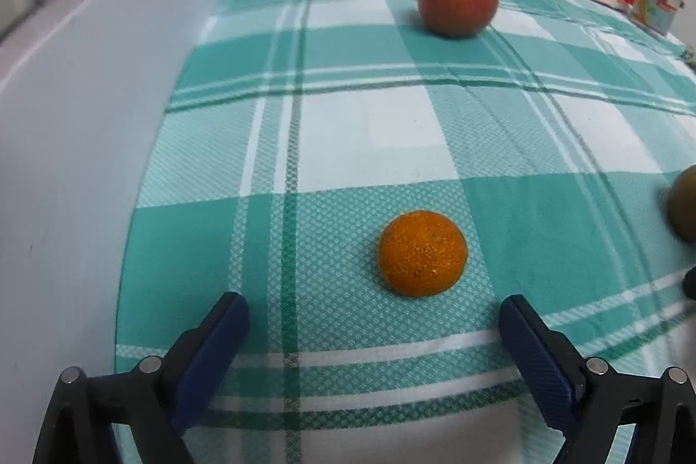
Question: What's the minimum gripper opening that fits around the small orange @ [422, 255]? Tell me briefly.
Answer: 1.2 inches

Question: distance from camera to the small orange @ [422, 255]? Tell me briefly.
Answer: About 4.1 inches from the camera.

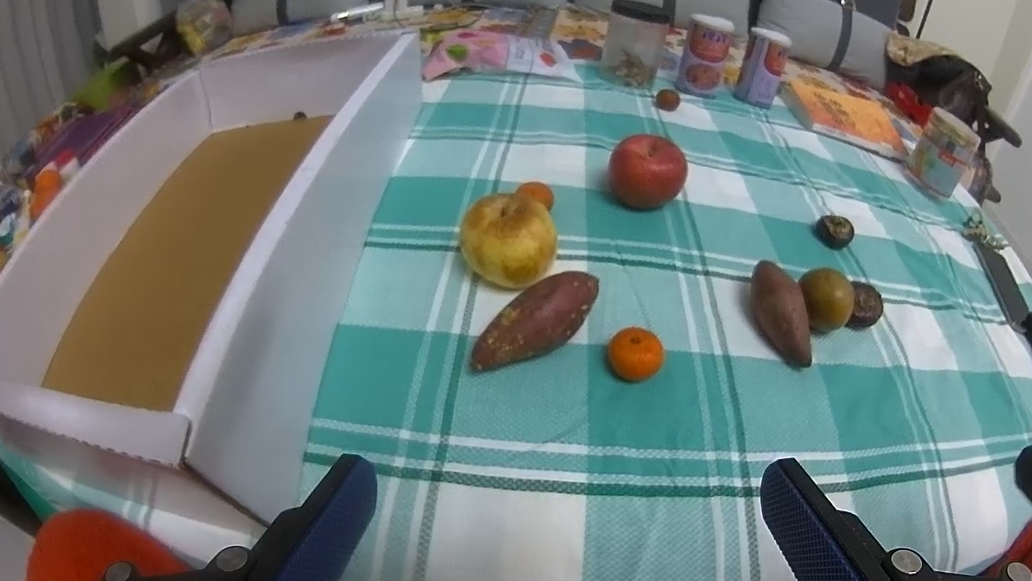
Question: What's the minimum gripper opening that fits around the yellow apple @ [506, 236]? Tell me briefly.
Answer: 2.5 inches

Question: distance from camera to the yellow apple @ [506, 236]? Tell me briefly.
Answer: About 11.4 inches from the camera.

